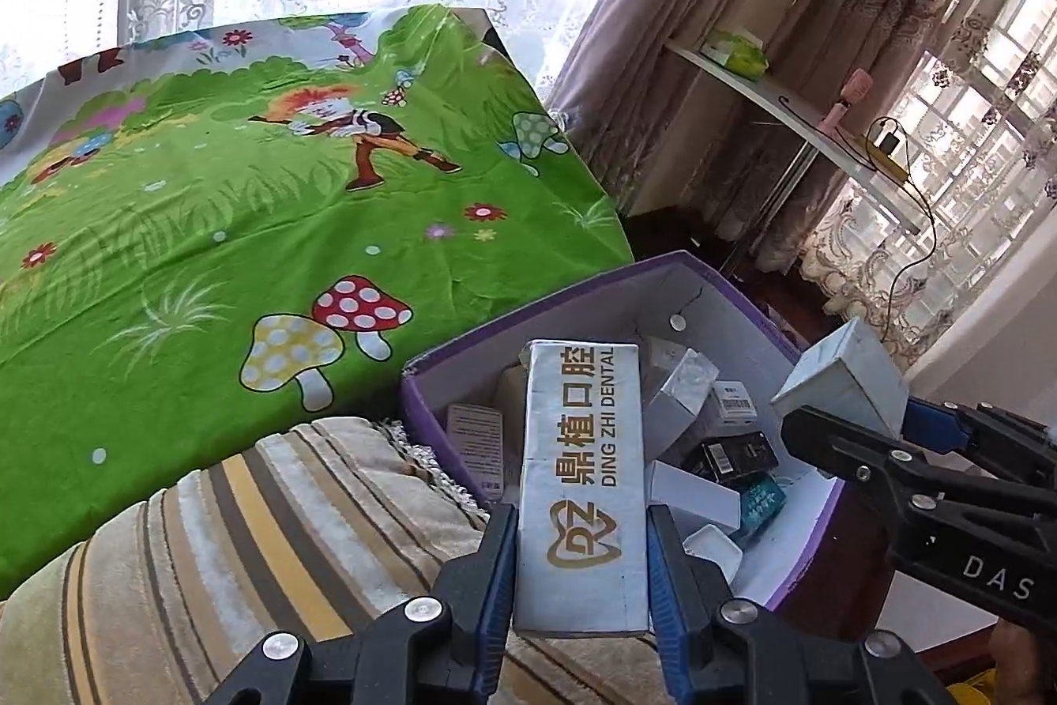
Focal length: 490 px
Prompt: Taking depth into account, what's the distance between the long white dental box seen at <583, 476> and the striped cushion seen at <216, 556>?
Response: 12.6 cm.

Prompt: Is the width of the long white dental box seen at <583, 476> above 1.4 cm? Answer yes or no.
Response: Yes.

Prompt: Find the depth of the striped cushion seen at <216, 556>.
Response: 12.2 cm.

